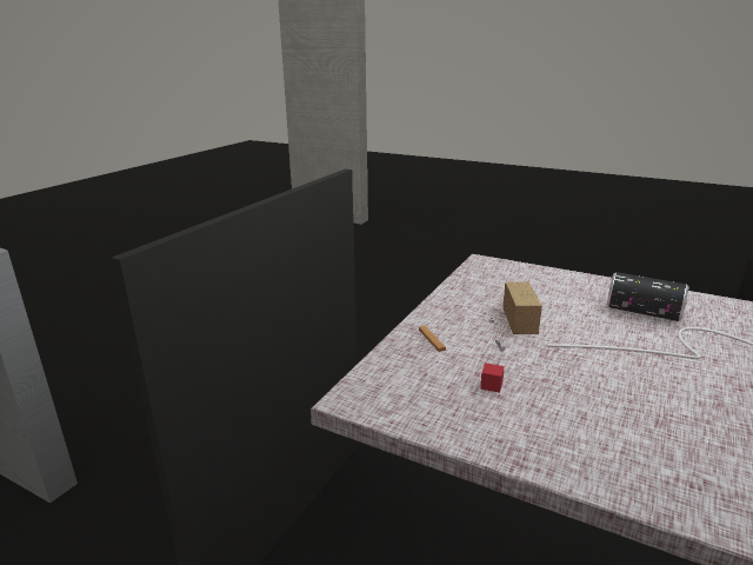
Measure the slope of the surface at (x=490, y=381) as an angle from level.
90 degrees.
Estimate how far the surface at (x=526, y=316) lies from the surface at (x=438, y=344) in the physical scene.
0.158 m.
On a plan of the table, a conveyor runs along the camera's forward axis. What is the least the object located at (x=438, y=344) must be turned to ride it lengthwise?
20 degrees.
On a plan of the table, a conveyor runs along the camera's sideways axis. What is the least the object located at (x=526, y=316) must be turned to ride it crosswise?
2 degrees.
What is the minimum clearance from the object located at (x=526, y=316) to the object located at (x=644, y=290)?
0.140 m.
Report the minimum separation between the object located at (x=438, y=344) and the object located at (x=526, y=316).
0.130 m.
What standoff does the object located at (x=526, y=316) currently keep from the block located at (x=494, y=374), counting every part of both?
0.148 m.
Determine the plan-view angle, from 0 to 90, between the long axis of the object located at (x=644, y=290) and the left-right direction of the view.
29 degrees.
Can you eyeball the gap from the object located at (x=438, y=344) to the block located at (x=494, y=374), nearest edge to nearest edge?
0.093 m.
